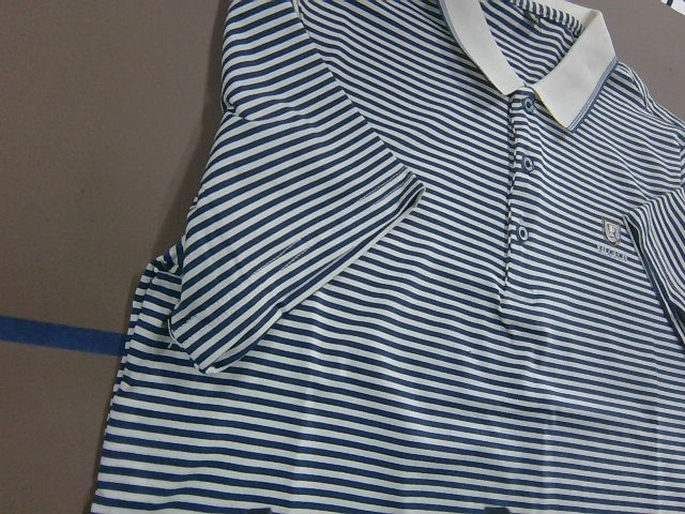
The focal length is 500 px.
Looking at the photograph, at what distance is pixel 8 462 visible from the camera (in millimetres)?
197

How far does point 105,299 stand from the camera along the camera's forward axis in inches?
8.80

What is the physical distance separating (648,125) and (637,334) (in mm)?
189

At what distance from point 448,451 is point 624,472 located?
14.7 centimetres

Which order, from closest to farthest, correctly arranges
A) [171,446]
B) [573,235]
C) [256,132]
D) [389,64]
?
[171,446]
[256,132]
[389,64]
[573,235]

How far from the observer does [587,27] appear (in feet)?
1.37

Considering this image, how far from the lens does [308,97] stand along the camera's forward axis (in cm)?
28.3

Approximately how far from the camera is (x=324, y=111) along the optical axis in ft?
0.94

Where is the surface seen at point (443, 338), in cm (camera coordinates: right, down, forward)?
(5.9, 4.7, 29.3)

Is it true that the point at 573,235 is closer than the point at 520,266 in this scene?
No

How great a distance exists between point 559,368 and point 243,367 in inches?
8.33

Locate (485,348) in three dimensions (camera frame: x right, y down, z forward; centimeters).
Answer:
(8.7, 5.4, 30.6)

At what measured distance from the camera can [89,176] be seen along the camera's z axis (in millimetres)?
231

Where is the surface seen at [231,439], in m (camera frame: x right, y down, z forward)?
(-0.052, 0.084, 0.232)

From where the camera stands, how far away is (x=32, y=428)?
0.20 metres

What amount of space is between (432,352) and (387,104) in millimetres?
155

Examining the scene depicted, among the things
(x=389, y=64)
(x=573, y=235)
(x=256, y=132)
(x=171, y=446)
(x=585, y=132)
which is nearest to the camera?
(x=171, y=446)

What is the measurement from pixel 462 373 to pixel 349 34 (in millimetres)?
218

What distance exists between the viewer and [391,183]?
0.969 feet

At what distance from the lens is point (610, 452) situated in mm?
335

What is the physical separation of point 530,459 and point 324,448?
0.14 metres

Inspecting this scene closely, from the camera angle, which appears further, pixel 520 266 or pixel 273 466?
pixel 520 266

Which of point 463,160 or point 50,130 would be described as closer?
point 50,130
